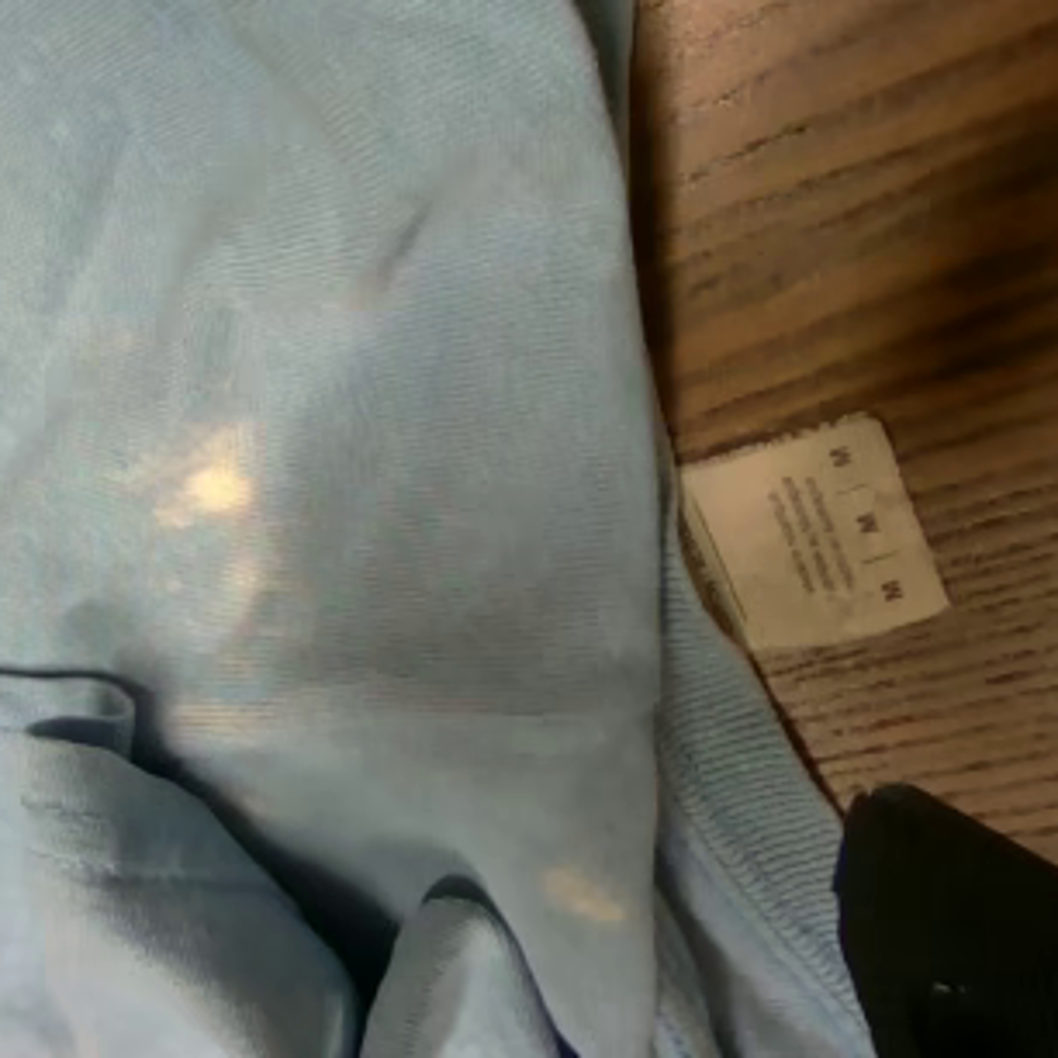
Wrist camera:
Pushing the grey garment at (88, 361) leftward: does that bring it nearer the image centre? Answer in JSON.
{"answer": "no"}
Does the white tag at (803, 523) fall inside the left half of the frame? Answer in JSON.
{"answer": "no"}
